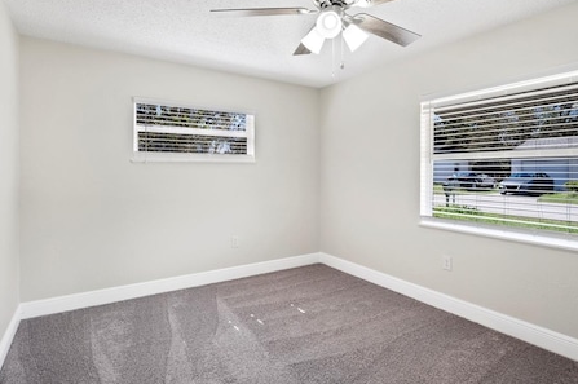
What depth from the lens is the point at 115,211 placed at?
3356mm

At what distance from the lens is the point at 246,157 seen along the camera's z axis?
4.06 m

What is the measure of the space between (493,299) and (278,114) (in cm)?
293

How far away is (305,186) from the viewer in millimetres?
4545

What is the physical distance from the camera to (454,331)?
2715mm

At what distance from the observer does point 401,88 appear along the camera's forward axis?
3.41m

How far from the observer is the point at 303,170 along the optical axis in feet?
14.8

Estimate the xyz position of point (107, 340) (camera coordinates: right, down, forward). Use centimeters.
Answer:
(-131, 108, 264)

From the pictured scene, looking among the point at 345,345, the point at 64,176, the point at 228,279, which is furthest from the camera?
the point at 228,279

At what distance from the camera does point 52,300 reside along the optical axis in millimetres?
3124

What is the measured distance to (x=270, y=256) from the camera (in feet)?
14.1

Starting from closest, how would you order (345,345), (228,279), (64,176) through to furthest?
(345,345) → (64,176) → (228,279)

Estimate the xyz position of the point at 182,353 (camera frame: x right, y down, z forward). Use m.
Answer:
(-0.72, 1.09, 2.46)

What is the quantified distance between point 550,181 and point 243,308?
8.76 feet

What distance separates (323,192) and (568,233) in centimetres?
267

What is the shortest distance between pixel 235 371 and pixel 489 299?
203 cm

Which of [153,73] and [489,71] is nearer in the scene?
[489,71]

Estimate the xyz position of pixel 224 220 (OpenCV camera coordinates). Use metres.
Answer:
(-0.72, 0.31, 3.96)

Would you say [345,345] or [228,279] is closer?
[345,345]

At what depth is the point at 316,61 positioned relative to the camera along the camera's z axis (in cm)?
343

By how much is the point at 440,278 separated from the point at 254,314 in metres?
1.69

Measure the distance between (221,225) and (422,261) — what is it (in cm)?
214

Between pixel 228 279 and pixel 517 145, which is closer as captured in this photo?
pixel 517 145
